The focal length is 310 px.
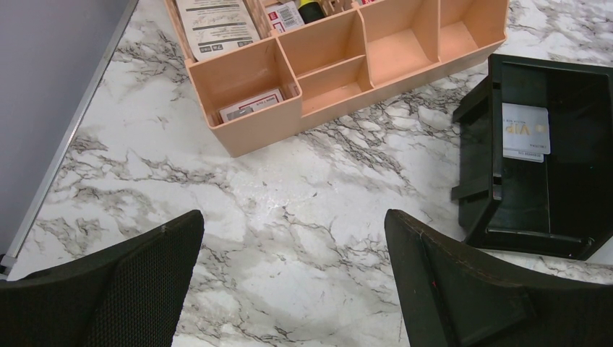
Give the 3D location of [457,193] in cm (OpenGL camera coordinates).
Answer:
(15.4, -1.7, -32.6)

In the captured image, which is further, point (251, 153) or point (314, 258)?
point (251, 153)

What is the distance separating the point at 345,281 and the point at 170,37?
0.34m

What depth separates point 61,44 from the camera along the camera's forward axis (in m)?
0.34

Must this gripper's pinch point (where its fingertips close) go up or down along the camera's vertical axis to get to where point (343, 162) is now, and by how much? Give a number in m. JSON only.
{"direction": "up", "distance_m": 0.035}

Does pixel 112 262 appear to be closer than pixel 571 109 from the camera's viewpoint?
Yes

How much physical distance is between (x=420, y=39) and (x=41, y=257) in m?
0.46

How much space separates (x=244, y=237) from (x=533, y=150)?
331mm

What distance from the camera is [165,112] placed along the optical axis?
35.3cm

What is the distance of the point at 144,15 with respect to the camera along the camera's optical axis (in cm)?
37.8

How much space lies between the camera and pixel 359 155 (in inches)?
13.70

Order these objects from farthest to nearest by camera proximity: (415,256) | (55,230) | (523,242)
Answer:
(55,230)
(523,242)
(415,256)

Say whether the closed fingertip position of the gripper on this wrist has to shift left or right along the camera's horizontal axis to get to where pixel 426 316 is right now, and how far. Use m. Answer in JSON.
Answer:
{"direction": "right", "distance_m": 0.045}

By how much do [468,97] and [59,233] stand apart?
0.45 m

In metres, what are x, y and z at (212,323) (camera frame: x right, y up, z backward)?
(-0.096, -0.144, -0.307)

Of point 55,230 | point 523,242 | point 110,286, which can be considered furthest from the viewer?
point 55,230

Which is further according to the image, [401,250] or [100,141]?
[100,141]

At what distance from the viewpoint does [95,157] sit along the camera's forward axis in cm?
33.9

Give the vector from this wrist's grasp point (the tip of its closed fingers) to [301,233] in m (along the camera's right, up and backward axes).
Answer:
(-0.002, -0.041, -0.179)

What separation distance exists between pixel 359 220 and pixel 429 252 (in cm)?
23.7

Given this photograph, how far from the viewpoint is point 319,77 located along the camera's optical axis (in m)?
0.31

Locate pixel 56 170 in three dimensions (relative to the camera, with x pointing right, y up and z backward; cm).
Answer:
(-27.5, 0.7, -33.6)

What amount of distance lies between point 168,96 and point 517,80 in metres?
0.37

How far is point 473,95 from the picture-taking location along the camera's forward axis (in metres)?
0.32

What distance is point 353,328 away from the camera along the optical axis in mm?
310

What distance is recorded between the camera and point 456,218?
33.6 cm

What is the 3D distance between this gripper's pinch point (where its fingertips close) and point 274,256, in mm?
187
